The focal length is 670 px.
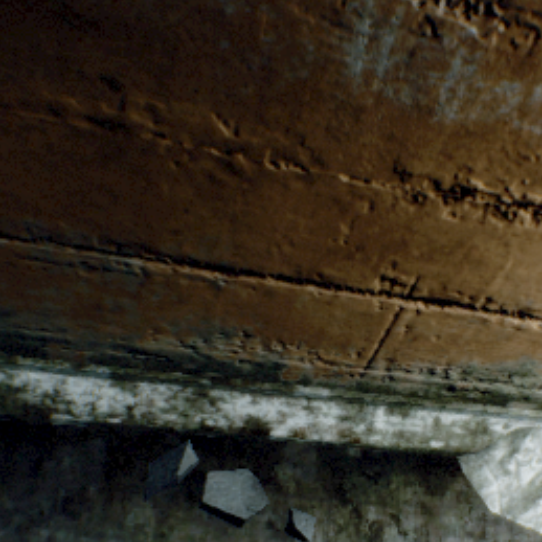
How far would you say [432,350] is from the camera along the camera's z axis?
165cm

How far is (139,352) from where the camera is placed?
1711mm

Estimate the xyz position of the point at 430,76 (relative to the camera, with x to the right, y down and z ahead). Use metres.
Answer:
(0.25, -0.28, 1.06)

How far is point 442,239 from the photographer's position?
133 centimetres

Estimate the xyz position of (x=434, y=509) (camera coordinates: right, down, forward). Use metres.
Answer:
(0.47, 0.69, 1.82)

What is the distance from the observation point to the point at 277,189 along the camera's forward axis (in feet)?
4.14

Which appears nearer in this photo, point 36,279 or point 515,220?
point 515,220

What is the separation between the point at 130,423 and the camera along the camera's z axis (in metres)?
1.82

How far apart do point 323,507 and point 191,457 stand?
39 cm

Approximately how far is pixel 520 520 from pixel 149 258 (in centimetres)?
130

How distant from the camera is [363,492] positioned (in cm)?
182

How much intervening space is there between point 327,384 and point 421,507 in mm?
465

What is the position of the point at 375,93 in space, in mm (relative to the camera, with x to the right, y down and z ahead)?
(169, -264, 1093)

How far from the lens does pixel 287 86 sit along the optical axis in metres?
1.10

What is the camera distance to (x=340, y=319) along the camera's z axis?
1561 mm

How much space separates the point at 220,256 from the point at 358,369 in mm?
538

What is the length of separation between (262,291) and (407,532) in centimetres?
83

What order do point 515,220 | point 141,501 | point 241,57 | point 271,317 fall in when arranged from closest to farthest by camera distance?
1. point 241,57
2. point 515,220
3. point 271,317
4. point 141,501

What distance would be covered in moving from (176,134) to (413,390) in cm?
99

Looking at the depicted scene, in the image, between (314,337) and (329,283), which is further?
(314,337)

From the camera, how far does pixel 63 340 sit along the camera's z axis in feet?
5.51

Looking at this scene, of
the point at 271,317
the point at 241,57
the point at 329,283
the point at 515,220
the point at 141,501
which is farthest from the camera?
the point at 141,501

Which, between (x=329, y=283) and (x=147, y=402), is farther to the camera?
(x=147, y=402)
